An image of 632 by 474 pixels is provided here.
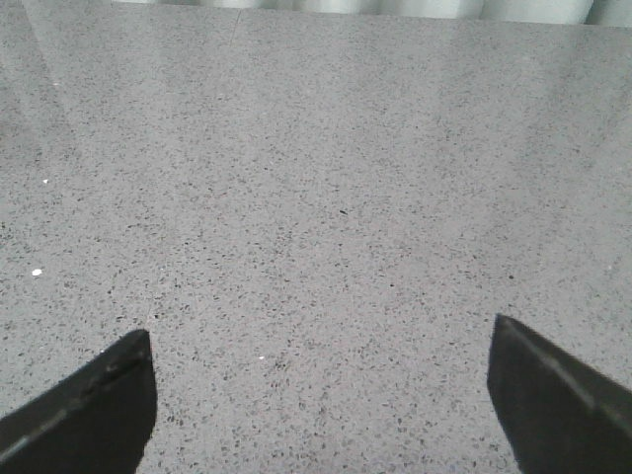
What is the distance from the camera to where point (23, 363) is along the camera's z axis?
0.900ft

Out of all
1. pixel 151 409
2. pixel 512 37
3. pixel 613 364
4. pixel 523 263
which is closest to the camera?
pixel 151 409

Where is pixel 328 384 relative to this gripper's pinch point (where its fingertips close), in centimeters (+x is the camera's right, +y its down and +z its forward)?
(0.6, 5.7, 15.6)

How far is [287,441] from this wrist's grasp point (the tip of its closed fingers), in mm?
156

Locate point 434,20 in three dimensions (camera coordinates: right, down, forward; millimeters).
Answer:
(151, -257, 613)

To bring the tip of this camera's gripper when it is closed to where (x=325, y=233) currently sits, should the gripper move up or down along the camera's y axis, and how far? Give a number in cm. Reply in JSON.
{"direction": "up", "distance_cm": 2.6}

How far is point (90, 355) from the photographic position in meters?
0.279

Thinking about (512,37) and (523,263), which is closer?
(523,263)

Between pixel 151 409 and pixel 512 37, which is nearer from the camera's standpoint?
pixel 151 409

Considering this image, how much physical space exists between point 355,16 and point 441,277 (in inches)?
16.24

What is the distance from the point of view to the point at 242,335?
292 millimetres

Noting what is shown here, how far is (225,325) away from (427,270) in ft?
0.458

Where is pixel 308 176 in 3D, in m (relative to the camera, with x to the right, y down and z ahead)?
(-0.003, -0.040, 0.395)

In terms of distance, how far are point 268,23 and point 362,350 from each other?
44.5 centimetres

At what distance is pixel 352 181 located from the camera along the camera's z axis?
0.394 meters

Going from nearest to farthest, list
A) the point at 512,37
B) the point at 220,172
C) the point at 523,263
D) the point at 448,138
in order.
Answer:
the point at 523,263 → the point at 220,172 → the point at 448,138 → the point at 512,37

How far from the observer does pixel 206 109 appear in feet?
1.496

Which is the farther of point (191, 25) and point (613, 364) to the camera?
point (191, 25)

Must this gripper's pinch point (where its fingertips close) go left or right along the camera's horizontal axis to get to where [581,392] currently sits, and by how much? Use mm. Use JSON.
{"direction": "right", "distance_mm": 41}

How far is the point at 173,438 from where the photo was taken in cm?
24.9

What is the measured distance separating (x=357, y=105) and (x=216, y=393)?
0.308m

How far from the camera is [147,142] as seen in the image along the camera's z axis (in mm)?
418

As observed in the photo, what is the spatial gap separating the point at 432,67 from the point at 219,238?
325 millimetres

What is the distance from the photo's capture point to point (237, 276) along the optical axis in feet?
1.057

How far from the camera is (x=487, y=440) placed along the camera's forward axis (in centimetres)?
25.6

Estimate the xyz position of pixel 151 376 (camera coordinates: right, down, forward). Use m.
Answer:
(-0.036, 0.034, 0.109)

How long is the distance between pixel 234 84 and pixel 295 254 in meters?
0.231
